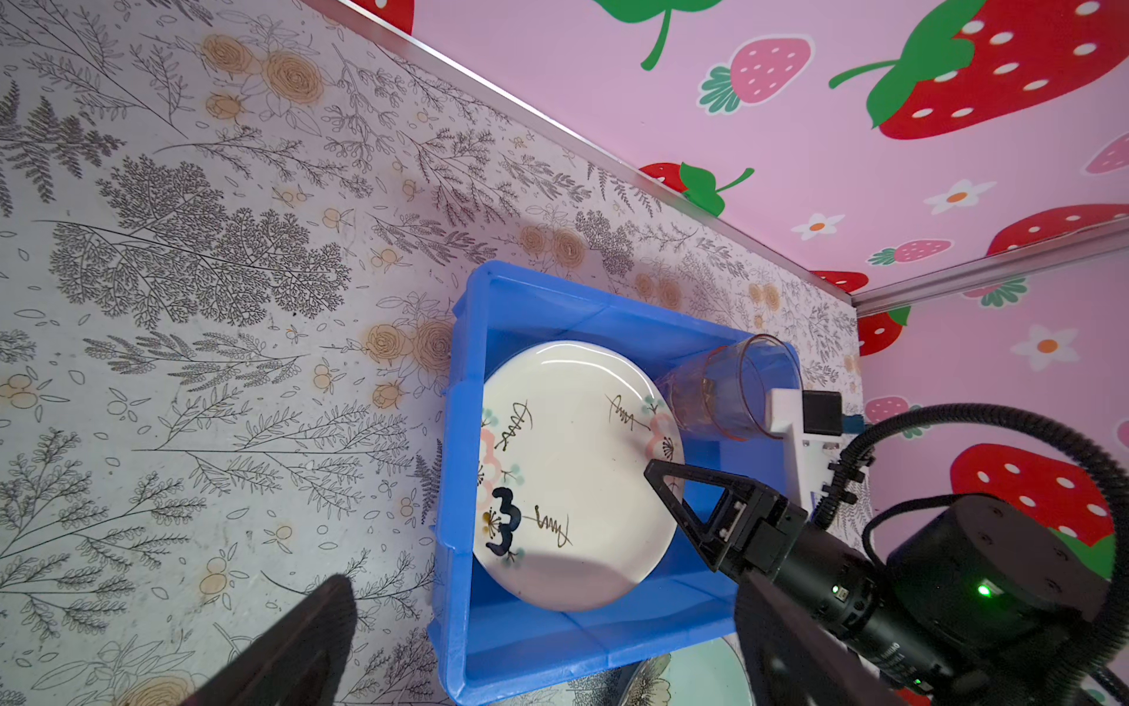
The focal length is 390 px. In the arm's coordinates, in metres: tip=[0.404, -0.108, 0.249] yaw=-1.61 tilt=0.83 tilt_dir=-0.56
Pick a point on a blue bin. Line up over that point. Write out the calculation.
Blue bin: at (465, 428)
Where the gripper would land: (391, 510)
Error right in the image ≈ 0.022 m
Error up in the image ≈ 0.050 m
Image right, in the arm's axes = (cos(yaw), sin(yaw)) = (cos(-1.61), sin(-1.61)) = (-0.039, -0.999)
Image up, in the arm's axes = (-sin(yaw), cos(yaw)) = (0.999, -0.039)
Move = error right * image right + error up * image up = 0.022 * (-0.039, -0.999) + 0.050 * (0.999, -0.039) = (0.049, -0.024) m
Target = tip + move = (0.404, -0.108) + (0.049, -0.024) = (0.453, -0.132) m
Length of the move = sqrt(0.049^2 + (-0.024)^2) = 0.055 m
Lined up to begin with (within 0.02 m)? 0.055 >= 0.02, so no
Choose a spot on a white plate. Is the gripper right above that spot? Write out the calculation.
White plate: at (574, 477)
Where the gripper would land: (391, 510)
Error right in the image ≈ 0.143 m
Error up in the image ≈ 0.021 m
Image right, in the arm's axes = (cos(yaw), sin(yaw)) = (cos(-1.61), sin(-1.61)) = (-0.039, -0.999)
Image up, in the arm's axes = (-sin(yaw), cos(yaw)) = (0.999, -0.039)
Move = error right * image right + error up * image up = 0.143 * (-0.039, -0.999) + 0.021 * (0.999, -0.039) = (0.015, -0.144) m
Target = tip + move = (0.404, -0.108) + (0.015, -0.144) = (0.419, -0.252) m
Length of the move = sqrt(0.015^2 + (-0.144)^2) = 0.145 m
Lined up (within 0.02 m)? 0.145 >= 0.02, so no
